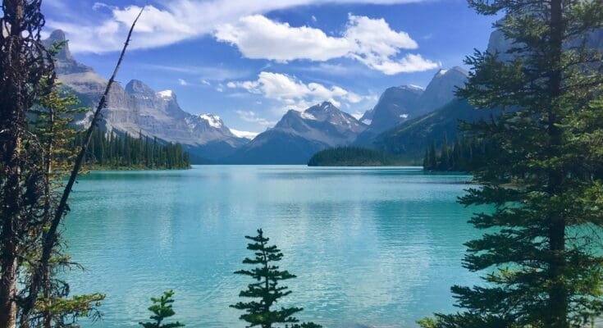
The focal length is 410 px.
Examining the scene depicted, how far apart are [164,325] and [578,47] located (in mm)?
20039

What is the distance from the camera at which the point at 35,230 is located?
1229cm

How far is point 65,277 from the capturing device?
35.8 metres

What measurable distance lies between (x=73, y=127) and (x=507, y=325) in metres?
29.7

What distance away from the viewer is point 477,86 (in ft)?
58.4

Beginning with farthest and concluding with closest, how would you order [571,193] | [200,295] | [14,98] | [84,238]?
[84,238], [200,295], [571,193], [14,98]

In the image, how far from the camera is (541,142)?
1581 centimetres

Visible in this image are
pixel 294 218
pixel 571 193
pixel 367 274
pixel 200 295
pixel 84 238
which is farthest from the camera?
pixel 294 218

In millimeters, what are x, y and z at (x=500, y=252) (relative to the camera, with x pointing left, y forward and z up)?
(-8276, 16828, -3661)

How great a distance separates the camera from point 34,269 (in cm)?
1154

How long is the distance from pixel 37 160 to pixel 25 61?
2816 millimetres

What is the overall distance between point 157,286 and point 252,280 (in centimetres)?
802

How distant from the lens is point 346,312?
94.6 feet

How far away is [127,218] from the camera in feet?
232

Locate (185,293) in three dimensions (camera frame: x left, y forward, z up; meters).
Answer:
(9.39, 32.91, -10.49)

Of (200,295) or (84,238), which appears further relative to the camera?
(84,238)

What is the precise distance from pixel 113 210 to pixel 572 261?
3143 inches

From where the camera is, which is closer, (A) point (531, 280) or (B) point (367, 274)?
(A) point (531, 280)

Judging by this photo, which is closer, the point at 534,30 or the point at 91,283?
the point at 534,30

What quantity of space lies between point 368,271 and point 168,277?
62.3 feet

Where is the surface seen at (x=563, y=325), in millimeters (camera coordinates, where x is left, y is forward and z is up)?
(-9946, 15406, -6127)

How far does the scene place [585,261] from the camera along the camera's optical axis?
15.1 m

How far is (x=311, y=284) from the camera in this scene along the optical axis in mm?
35344
